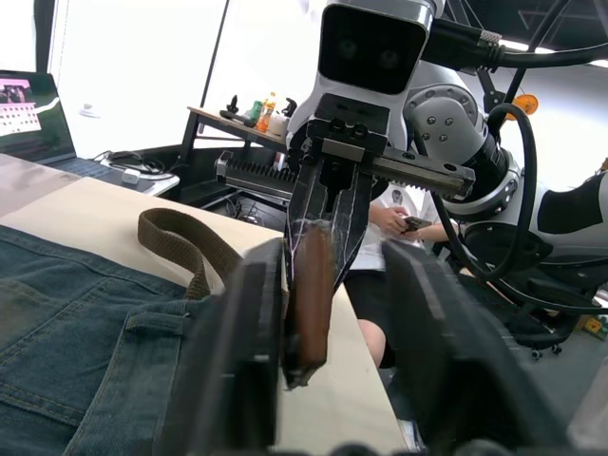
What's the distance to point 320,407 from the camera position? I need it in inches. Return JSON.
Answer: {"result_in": 10.9}
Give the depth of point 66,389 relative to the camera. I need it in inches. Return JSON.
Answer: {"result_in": 8.5}
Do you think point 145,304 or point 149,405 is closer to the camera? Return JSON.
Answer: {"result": "point 149,405"}
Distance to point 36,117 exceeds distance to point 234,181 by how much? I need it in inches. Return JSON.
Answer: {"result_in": 29.6}
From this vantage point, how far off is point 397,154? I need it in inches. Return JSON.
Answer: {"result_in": 6.8}
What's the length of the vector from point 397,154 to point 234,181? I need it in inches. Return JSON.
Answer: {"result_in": 3.1}
